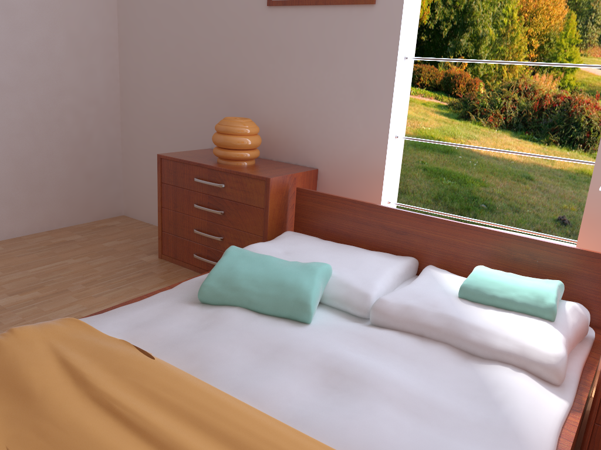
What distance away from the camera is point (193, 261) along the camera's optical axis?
2.91 meters

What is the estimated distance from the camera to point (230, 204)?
105 inches

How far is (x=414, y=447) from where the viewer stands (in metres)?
1.19

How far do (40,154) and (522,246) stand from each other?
9.34ft

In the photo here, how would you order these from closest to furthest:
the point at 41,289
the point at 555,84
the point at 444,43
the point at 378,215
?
the point at 378,215
the point at 41,289
the point at 555,84
the point at 444,43

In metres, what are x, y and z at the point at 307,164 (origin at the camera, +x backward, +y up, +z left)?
(-2.83, 0.33, -0.04)

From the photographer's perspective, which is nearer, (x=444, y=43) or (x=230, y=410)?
(x=230, y=410)

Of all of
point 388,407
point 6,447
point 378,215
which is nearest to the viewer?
point 6,447

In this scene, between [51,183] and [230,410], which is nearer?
[230,410]

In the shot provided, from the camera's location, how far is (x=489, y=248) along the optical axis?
2.09 metres

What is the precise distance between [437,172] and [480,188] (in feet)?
1.23

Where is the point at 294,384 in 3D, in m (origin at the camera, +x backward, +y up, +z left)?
(-1.39, -0.43, 0.01)

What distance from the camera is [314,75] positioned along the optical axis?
8.85 ft

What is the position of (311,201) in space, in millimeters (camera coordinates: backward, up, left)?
(-2550, 114, -56)

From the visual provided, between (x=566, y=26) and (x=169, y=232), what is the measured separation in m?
3.18

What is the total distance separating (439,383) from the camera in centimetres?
147

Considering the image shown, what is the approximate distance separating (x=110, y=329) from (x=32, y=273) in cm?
142

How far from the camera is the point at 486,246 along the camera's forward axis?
209cm

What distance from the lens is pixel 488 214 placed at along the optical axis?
14.3ft

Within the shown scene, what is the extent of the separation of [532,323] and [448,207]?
2.94 meters

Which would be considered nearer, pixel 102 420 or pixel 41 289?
pixel 102 420

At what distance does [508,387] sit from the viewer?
55.6 inches

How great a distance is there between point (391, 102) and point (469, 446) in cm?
168
